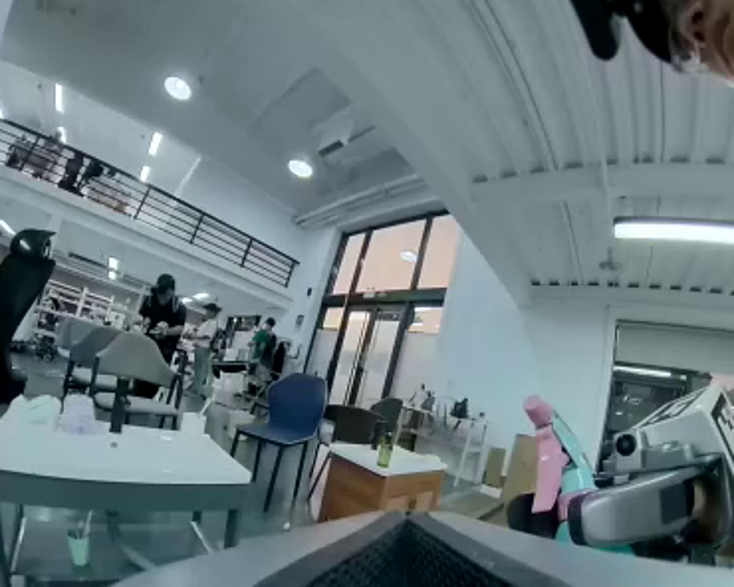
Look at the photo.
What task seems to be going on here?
It's unclear; no handling is visible.

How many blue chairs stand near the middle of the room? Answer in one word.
One

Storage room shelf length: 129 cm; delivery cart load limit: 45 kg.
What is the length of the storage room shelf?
The storage room shelf is 129 cm long.

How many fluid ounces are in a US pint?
16 fluid ounces

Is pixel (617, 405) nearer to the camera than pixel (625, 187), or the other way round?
Pixel (625, 187)

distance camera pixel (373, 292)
5.98 m

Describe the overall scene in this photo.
This is a tilted view of a large, bright indoor workspace with a high white ceiling and an upper level behind a dark railing. There are chairs, white-topped tables and a tall dark-framed window, with a few people standing in the background. Some grey, pink and teal equipment is at the lower right.

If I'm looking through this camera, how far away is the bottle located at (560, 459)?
0.14 m

